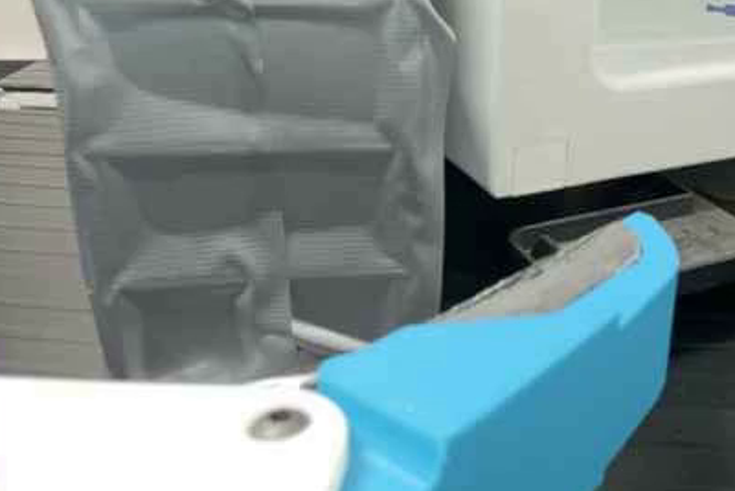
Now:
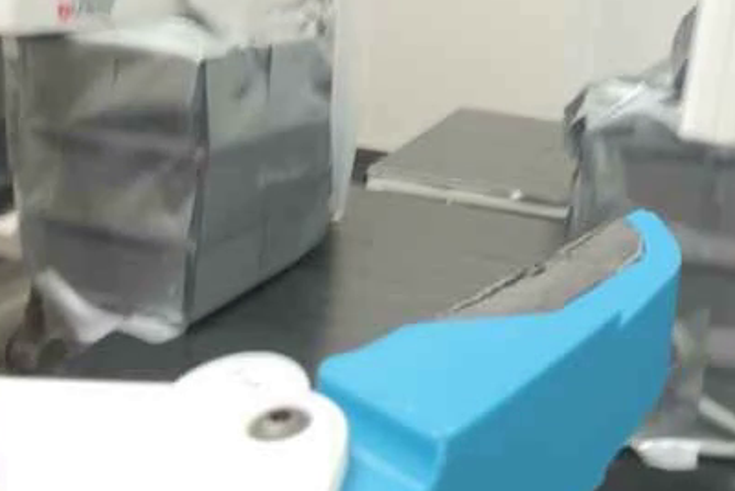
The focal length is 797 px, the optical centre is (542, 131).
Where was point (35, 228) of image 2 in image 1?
out of view
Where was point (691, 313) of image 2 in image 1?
[260, 220]
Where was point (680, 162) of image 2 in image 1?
[188, 18]
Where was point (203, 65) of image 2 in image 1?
out of view
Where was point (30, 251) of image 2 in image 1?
out of view
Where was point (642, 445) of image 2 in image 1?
hidden
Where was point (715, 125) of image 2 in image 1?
out of view
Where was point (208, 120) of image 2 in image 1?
out of view
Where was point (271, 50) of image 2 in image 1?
out of view
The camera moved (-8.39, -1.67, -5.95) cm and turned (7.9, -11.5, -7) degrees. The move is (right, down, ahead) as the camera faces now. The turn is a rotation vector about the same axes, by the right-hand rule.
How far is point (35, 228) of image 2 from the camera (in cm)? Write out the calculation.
Match in image 1: out of view, so can't triangulate
Estimated depth: about 33.4 cm
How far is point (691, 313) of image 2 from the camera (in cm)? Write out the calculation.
Match in image 1: (260, 220)
Lens distortion: small
Without the rotation = (260, 220) rotated by (-7.9, 11.5, 7) degrees = (411, 302)
Parallax in x = 411 - 691 = -280 px
Pixels from centre = 411 - 542 = -131 px
Depth = (focal length * move right - pixels from centre * move ahead) / parallax = (797 * (-8.39) - (-131) * (-5.95)) / (-280) = (-6686.83 - 779.45) / (-280) = -7466.28 / (-280) = 26.7 cm
